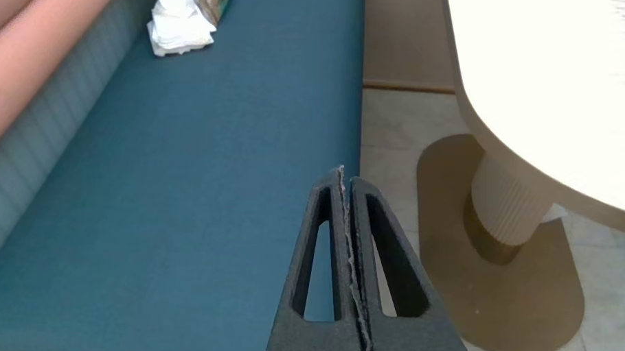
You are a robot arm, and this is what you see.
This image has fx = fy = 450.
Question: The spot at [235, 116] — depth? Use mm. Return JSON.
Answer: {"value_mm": 863}

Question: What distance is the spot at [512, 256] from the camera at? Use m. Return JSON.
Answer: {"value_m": 1.087}

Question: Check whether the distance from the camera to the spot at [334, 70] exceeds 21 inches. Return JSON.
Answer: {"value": true}

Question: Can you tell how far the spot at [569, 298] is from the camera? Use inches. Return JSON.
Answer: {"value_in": 41.2}

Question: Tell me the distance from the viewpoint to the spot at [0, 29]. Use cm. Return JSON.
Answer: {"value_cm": 61.4}

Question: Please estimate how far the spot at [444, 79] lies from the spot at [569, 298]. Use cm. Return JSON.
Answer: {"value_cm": 86.1}

